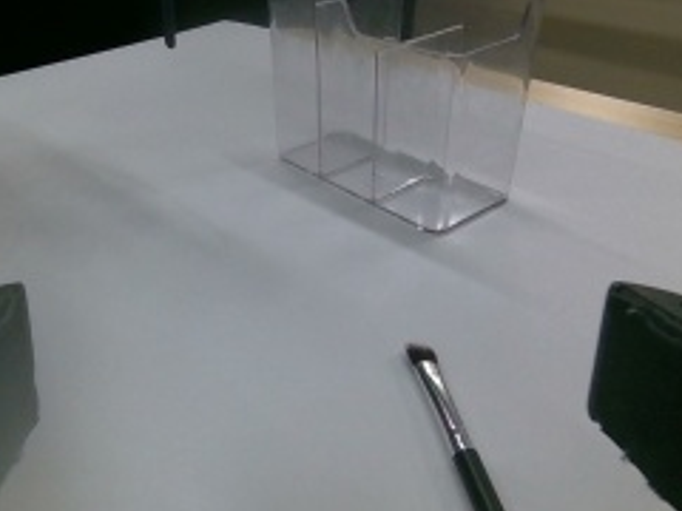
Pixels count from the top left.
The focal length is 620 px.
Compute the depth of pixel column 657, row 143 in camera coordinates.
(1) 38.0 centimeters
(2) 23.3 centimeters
(1) 38.0 centimeters

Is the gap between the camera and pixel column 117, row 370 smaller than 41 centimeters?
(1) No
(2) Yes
(2) Yes

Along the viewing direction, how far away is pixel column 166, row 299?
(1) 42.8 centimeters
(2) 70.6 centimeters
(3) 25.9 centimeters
(3) 25.9 centimeters

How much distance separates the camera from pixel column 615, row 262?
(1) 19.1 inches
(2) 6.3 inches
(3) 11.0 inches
(3) 11.0 inches

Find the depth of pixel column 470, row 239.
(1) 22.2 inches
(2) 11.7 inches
(2) 11.7 inches

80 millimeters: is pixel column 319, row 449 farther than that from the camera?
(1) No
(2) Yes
(2) Yes

